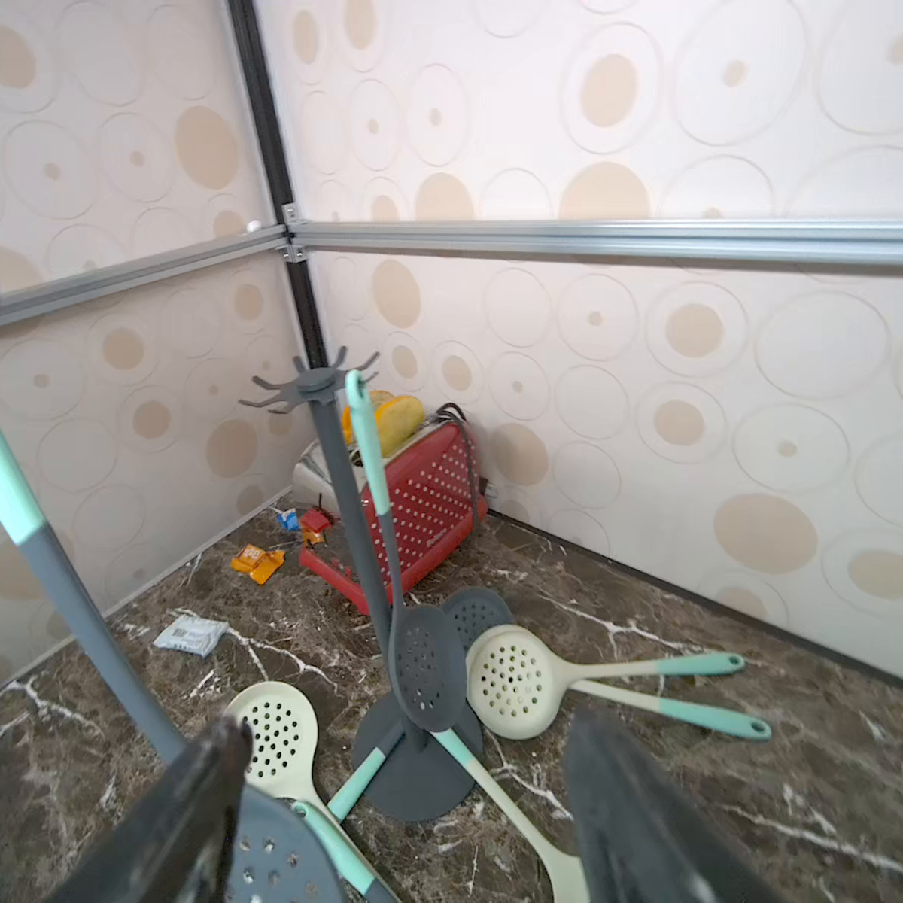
the kitchen utensil rack at pixel [315, 384] left-right relation to gripper = left
TCP approach offset of the kitchen utensil rack at pixel [315, 384] (cm) = 25.9
